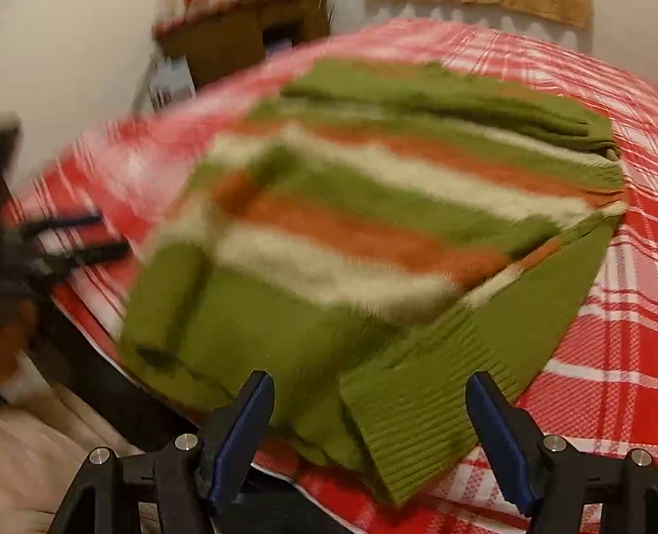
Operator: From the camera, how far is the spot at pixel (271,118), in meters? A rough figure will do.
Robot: 0.34 m.
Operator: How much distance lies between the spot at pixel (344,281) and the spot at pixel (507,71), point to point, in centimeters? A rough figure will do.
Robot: 55 cm.
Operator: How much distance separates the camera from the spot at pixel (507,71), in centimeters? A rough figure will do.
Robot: 45 cm.
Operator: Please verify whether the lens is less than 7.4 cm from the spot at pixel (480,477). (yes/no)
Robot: No.
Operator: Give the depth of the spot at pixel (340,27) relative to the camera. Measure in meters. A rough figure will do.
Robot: 1.97 m.
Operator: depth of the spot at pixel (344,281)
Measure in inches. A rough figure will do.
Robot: 7 in.
